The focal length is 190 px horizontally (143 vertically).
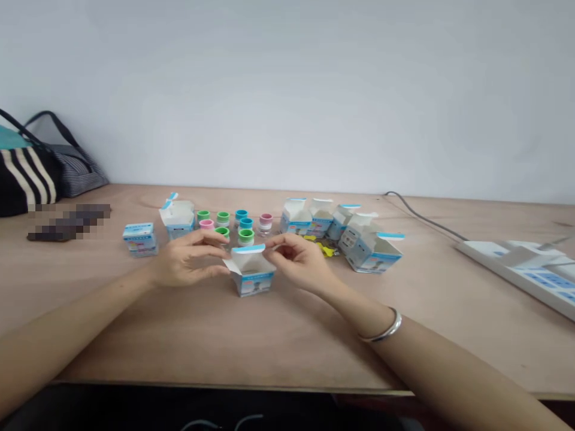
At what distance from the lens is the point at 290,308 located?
0.285m

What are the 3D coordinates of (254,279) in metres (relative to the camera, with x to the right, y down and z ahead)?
(-0.045, 0.113, 0.258)

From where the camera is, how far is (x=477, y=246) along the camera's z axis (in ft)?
1.683

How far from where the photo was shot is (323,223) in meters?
0.431

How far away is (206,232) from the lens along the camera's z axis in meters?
0.241

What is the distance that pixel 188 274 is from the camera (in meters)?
0.221

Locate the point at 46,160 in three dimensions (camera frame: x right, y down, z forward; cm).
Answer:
(-58.6, -17.9, 34.2)

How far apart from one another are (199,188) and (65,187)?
365mm

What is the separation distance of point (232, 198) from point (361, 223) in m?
0.335

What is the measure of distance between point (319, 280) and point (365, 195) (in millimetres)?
599

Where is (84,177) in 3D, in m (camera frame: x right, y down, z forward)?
(-0.575, -0.142, 0.427)

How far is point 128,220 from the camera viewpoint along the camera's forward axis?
43.3 centimetres

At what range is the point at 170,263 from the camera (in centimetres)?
20.8

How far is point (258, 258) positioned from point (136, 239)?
209 millimetres

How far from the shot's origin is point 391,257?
1.172ft

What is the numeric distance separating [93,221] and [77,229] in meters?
0.039

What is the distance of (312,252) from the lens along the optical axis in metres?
0.252
